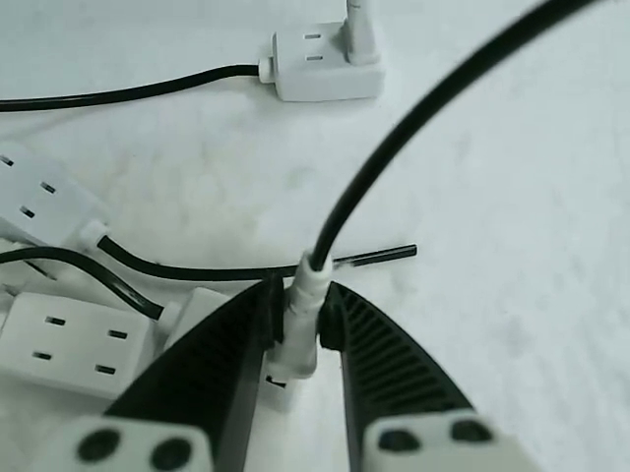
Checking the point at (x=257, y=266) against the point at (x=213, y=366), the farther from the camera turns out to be the point at (x=257, y=266).
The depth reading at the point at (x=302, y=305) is 127 mm.
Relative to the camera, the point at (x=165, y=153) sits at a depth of 202 mm.
